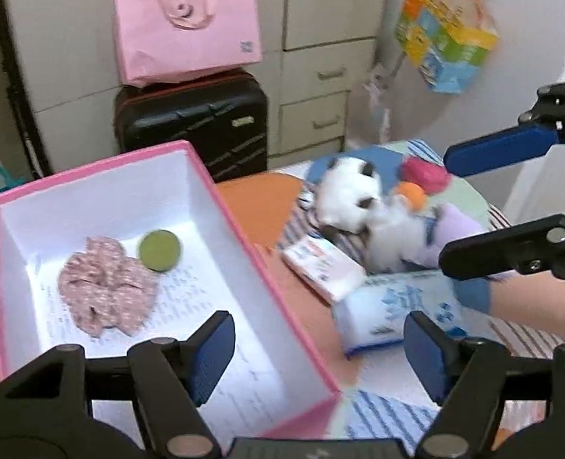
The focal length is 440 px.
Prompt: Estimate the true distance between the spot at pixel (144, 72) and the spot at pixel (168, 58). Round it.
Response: approx. 6 centimetres

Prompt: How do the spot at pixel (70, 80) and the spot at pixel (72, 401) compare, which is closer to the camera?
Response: the spot at pixel (72, 401)

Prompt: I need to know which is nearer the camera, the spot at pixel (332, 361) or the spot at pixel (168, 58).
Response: the spot at pixel (332, 361)

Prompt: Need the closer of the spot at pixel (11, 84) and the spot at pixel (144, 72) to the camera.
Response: the spot at pixel (144, 72)

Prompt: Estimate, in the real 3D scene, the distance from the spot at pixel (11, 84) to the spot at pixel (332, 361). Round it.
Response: approx. 118 centimetres

